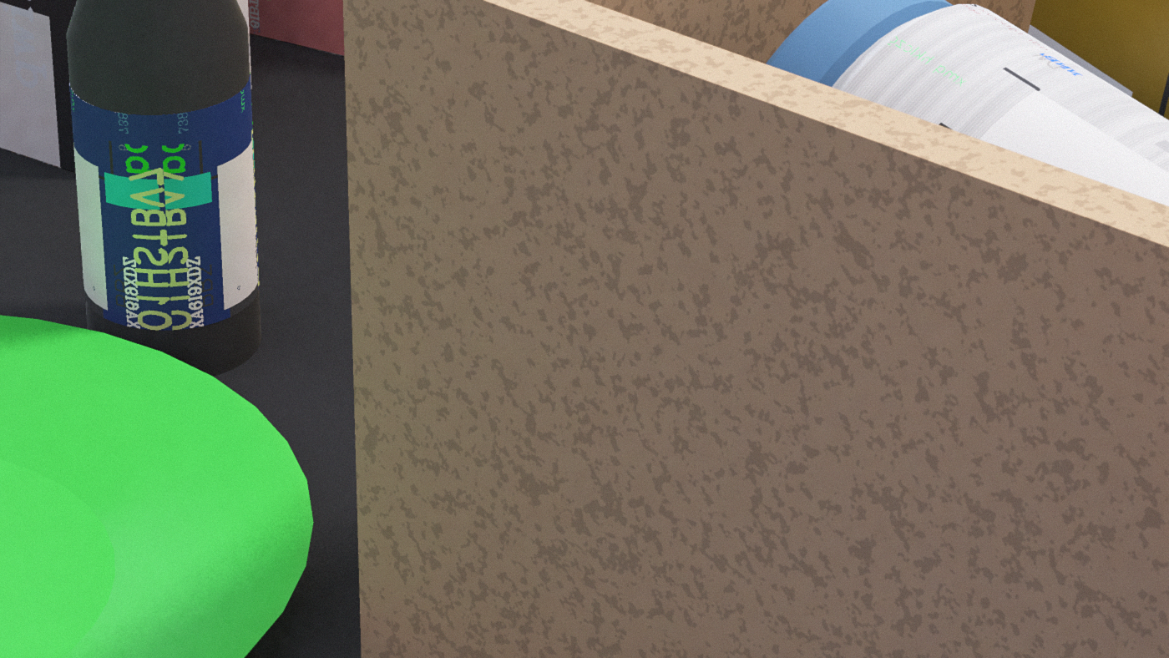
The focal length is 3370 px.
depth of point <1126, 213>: 551 mm.
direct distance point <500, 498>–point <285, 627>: 92 mm.
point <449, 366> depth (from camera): 670 mm.
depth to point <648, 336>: 629 mm.
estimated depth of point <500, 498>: 675 mm.
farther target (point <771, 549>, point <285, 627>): Point <285, 627>.
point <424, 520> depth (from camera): 694 mm.
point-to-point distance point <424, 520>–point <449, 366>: 40 mm.
